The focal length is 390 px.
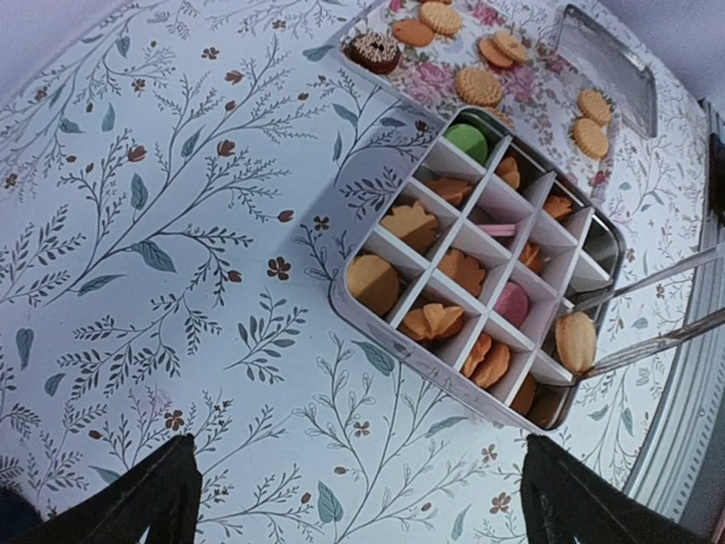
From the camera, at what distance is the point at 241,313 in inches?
9.90

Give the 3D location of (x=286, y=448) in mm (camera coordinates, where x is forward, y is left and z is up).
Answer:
(235, 49, -121)

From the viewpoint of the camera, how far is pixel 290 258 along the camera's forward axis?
26.7 cm

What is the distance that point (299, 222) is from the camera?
27.5cm

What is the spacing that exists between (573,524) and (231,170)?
0.286 m

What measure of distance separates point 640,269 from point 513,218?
19.9 centimetres

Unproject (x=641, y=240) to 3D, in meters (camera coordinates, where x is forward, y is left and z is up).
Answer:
(0.348, -0.312, 0.029)

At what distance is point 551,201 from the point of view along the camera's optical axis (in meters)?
0.277

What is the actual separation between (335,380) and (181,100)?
255 mm

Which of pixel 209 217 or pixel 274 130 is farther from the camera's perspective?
pixel 274 130

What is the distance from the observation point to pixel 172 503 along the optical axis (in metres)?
0.077

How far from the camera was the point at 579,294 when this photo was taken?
0.296 meters

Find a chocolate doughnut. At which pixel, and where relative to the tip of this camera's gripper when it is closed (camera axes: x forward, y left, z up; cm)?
(372, 51), offset (21.2, -1.1, 24.2)

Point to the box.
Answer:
(419,363)

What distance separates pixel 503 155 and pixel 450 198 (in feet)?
0.253

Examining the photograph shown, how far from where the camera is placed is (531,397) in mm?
264

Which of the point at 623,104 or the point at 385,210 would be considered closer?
the point at 385,210

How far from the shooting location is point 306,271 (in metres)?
0.267

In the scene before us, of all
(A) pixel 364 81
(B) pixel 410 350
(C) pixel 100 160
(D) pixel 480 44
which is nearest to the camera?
(B) pixel 410 350
